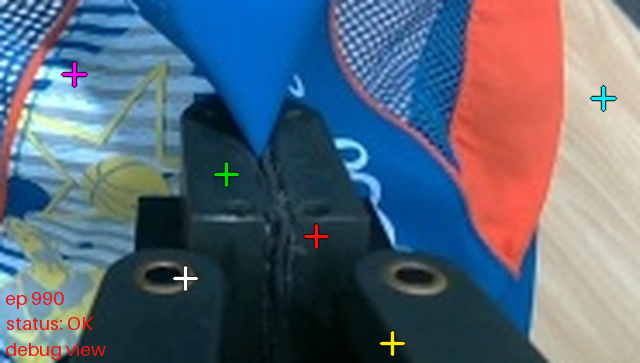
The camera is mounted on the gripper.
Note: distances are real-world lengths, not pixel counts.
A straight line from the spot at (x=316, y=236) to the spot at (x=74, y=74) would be 61 millimetres long.
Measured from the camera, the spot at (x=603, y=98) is 522 millimetres away.
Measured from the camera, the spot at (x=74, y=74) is 121 millimetres away.
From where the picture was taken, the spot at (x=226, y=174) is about 89 millimetres away.
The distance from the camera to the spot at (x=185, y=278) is 72 millimetres.
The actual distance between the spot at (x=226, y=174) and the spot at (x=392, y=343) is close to 32 millimetres.
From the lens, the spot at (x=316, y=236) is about 82 millimetres away.
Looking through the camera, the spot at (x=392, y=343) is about 67 millimetres away.
